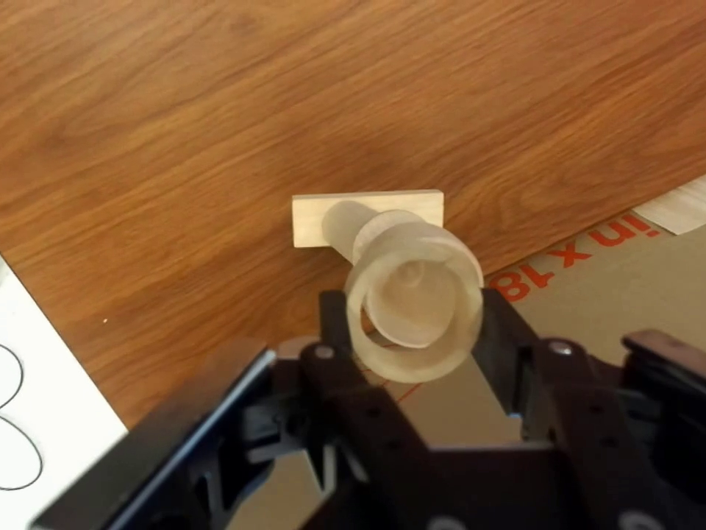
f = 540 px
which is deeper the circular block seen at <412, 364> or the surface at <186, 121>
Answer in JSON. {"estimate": "surface at <186, 121>"}
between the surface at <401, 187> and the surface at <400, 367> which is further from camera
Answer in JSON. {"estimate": "surface at <401, 187>"}
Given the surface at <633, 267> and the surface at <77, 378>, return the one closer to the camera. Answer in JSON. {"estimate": "surface at <633, 267>"}
